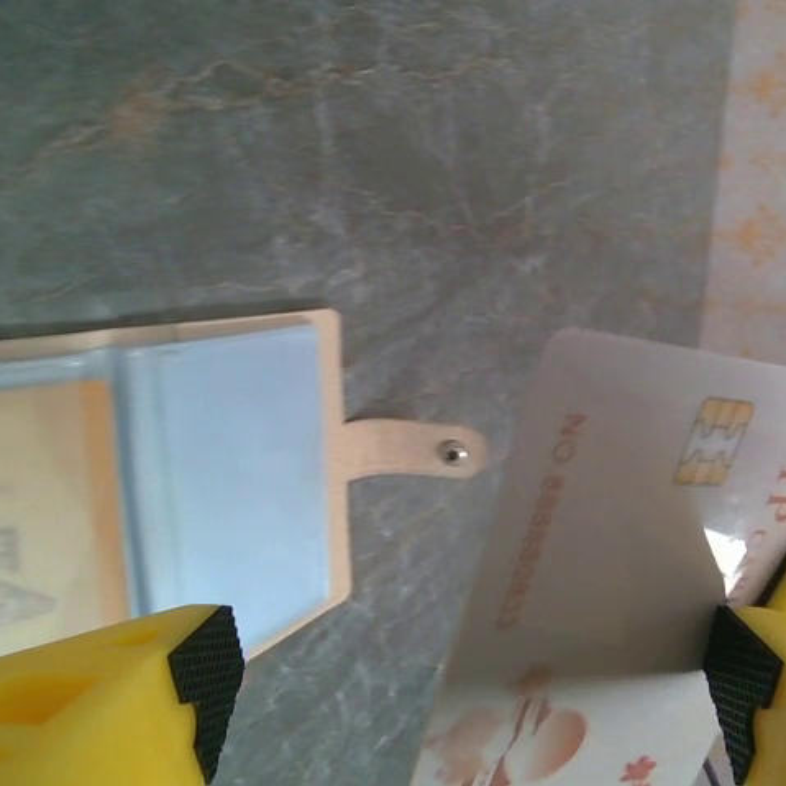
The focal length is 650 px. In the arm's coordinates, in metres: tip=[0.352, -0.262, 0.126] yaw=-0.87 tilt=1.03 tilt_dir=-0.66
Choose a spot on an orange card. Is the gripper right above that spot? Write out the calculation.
Orange card: at (13, 534)
Going straight down, the gripper lands at: (472, 634)
Offset right in the image ≈ -0.017 m
Offset up in the image ≈ -0.004 m
Image right, in the arm's axes = (cos(yaw), sin(yaw)) = (cos(-0.87), sin(-0.87)) = (0.645, -0.764)
Image up, in the arm's axes = (-sin(yaw), cos(yaw)) = (0.764, 0.645)
Move = offset right · image right + offset up · image up = -0.017 · (0.645, -0.764) + (-0.004) · (0.764, 0.645) = (-0.014, 0.010) m
New position = tip + move = (0.352, -0.262) + (-0.014, 0.010) = (0.338, -0.252) m
Distance to move = √((-0.014)² + 0.010²) = 0.017 m
Lined up (within 0.02 m)? 0.017 < 0.02, so yes
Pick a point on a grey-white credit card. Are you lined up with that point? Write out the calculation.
Grey-white credit card: at (653, 525)
Going straight down, the gripper lands at: (472, 634)
Offset right in the image ≈ 0.012 m
Offset up in the image ≈ 0.017 m
Image right, in the arm's axes = (cos(yaw), sin(yaw)) = (cos(-0.87), sin(-0.87)) = (0.645, -0.764)
Image up, in the arm's axes = (-sin(yaw), cos(yaw)) = (0.764, 0.645)
Move = offset right · image right + offset up · image up = 0.012 · (0.645, -0.764) + 0.017 · (0.764, 0.645) = (0.021, 0.002) m
New position = tip + move = (0.352, -0.262) + (0.021, 0.002) = (0.373, -0.260) m
Distance to move = √(0.021² + 0.002²) = 0.021 m
Lined up (within 0.02 m)? 0.021 ≥ 0.02, so no
